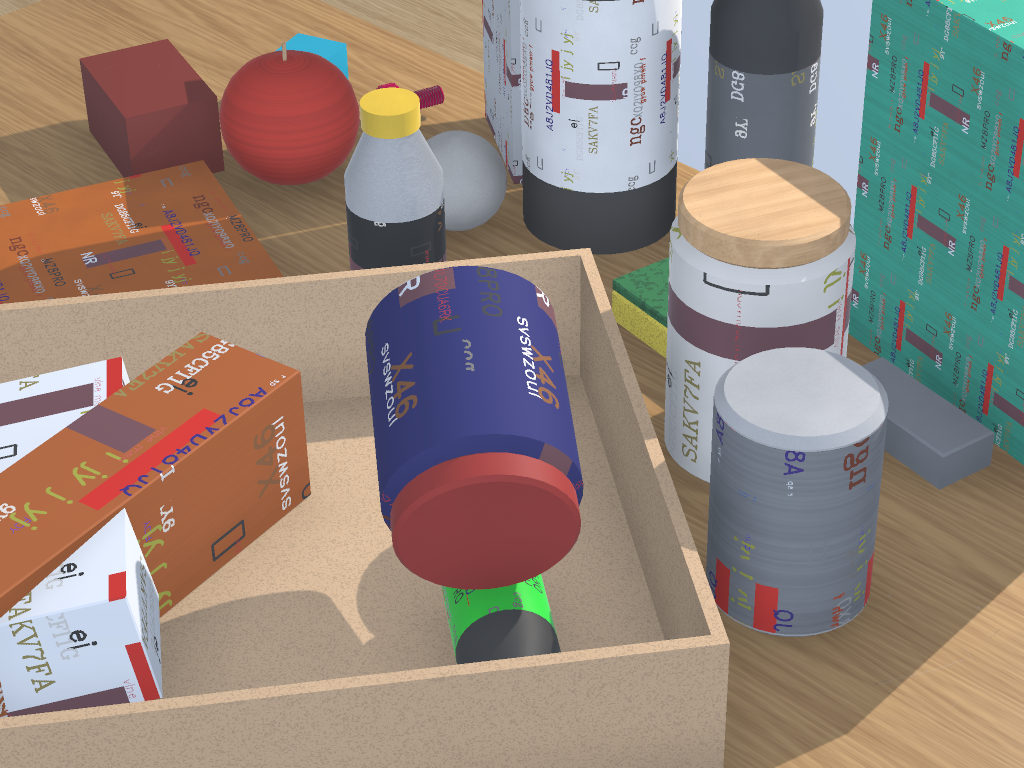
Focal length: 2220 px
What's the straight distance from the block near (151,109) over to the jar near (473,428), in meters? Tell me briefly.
Looks like 0.480 m.

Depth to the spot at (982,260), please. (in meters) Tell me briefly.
About 1.058 m.

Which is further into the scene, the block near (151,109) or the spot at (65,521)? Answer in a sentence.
That's the block near (151,109).

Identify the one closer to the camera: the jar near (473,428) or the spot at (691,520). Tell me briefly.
Looks like the jar near (473,428).

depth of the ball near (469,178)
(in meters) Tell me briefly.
1.234 m or so.

